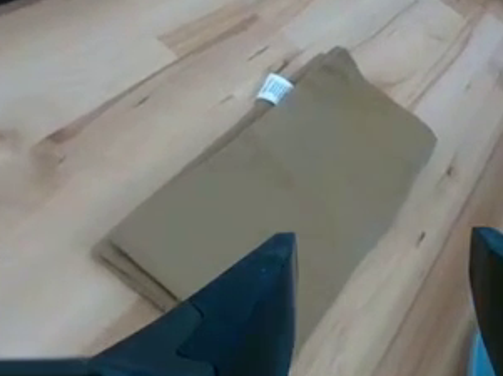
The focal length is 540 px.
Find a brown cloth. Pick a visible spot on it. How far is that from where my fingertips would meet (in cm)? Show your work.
Where the fingertips would meet: at (381, 254), depth ≈ 11.0 cm
Brown cloth: at (313, 167), depth ≈ 35.8 cm
Ahead = object depth − fingertip depth = 35.8 − 11.0 = 24.8 cm
Right of the fingertips ≈ -2.2 cm
Down from the fingertips ≈ -1.4 cm
Straight-line distance = √(ahead² + right² + down²) = √(24.8² + (-2.2)² + (-1.4)²) = 24.9 cm
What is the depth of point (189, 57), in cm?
38.6
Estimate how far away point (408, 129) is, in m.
0.41
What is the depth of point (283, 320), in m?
0.09
